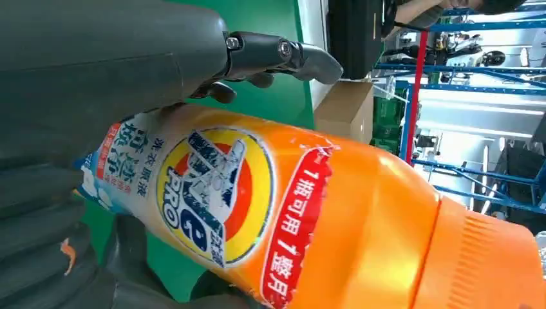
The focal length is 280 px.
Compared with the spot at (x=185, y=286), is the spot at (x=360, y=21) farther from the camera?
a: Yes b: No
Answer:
a
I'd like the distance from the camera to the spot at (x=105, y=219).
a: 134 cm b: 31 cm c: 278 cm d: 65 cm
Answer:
b
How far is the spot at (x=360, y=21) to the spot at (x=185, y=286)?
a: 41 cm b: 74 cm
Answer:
b
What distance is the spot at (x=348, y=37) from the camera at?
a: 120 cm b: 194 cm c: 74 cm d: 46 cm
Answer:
c
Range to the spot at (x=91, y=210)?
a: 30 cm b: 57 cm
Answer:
a
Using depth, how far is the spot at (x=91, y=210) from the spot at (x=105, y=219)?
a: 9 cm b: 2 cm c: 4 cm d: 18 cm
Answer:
b
